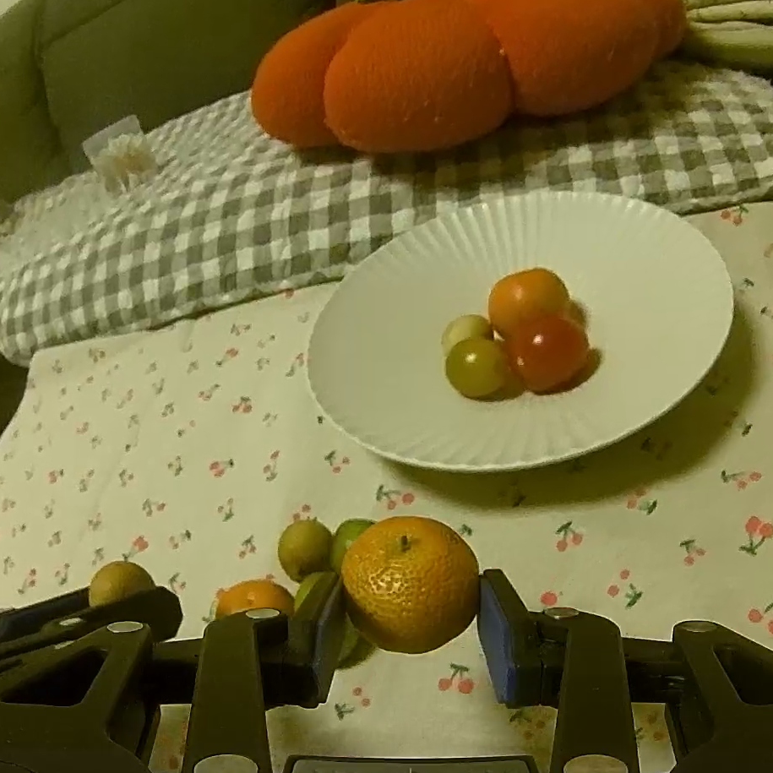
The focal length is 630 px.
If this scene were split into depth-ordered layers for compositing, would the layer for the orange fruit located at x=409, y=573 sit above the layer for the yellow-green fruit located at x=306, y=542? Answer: yes
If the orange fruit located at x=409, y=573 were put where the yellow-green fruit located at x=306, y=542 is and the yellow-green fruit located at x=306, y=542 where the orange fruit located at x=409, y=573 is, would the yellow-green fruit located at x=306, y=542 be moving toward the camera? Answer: yes
